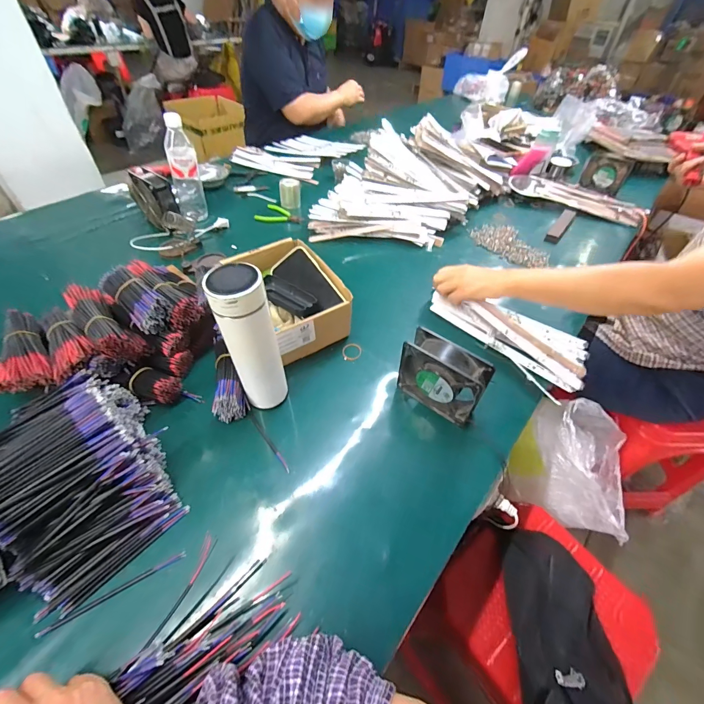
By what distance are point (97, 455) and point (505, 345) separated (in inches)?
24.38

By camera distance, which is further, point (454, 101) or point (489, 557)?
point (454, 101)

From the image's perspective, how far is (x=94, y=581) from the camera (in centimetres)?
37.2

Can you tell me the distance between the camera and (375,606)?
0.364 meters

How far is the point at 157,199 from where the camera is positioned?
740 mm

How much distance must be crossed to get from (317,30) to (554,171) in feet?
3.091

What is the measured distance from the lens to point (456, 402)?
507 mm

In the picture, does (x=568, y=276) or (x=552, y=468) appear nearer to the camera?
(x=568, y=276)

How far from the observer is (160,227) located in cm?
79.8

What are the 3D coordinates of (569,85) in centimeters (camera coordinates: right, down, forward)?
(107.2, -131.2, 167.5)

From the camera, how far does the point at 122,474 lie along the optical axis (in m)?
0.403

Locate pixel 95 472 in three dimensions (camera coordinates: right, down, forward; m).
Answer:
(-0.293, 0.138, 0.389)

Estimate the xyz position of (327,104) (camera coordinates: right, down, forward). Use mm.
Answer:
(-97, -987, 1355)

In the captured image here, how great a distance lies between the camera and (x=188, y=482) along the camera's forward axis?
1.461 ft

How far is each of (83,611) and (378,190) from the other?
0.912 meters

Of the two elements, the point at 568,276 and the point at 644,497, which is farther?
the point at 644,497

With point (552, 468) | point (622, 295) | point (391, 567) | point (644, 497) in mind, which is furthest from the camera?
point (644, 497)

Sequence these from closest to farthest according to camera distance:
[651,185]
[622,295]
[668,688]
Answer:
[622,295], [668,688], [651,185]

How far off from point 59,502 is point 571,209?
1.273 meters

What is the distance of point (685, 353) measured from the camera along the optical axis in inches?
27.47

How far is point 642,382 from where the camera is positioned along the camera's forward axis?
2.492 feet

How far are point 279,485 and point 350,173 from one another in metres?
0.798

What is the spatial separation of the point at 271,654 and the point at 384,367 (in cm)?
40.2
